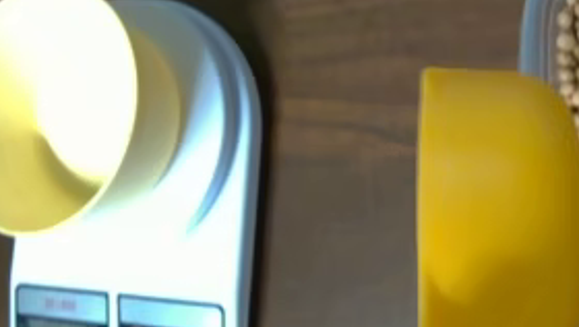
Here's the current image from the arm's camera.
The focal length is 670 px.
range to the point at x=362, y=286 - 33.0 cm
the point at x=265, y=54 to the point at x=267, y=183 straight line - 7.1 cm
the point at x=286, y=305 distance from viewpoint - 34.9 cm
